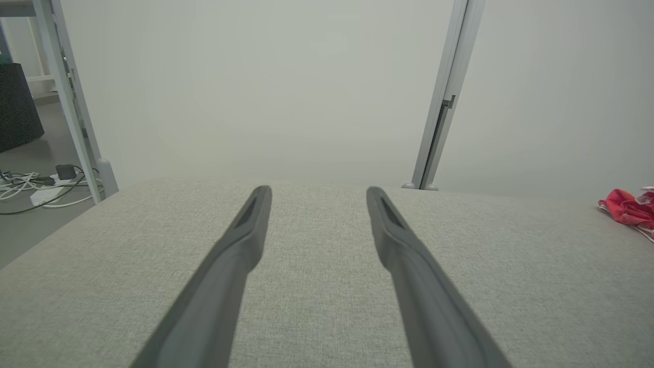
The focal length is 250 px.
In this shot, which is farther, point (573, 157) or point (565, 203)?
point (573, 157)

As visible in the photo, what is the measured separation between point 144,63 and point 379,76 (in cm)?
63.3

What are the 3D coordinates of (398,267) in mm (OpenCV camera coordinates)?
(21, 27, 73)

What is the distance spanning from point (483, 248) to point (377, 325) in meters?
0.181

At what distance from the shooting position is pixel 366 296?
23.4 cm

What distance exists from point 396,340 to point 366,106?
57.9 cm

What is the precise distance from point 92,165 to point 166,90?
22.31 inches

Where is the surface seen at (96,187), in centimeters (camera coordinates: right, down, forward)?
(-89.5, 4.4, 94.0)

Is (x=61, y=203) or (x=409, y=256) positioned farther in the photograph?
(x=61, y=203)

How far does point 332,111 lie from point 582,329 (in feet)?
2.007

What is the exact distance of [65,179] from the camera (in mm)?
1132

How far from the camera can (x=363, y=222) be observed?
1.127 ft

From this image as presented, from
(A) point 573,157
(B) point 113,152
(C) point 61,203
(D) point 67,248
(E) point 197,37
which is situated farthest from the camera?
(C) point 61,203

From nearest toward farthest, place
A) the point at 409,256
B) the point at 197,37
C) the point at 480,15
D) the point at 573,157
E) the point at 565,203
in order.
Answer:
the point at 409,256 < the point at 565,203 < the point at 480,15 < the point at 197,37 < the point at 573,157

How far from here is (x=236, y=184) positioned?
17.63 inches

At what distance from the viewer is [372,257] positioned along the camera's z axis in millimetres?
279

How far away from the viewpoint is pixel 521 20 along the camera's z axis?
1.871 feet

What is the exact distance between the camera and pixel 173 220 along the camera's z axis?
0.332 meters

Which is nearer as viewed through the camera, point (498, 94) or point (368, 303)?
point (368, 303)

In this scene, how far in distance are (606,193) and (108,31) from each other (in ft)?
4.966

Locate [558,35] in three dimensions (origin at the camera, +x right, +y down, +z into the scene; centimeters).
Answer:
(55.8, -34.0, 57.7)

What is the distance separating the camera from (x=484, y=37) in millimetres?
592

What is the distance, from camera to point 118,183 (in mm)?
839
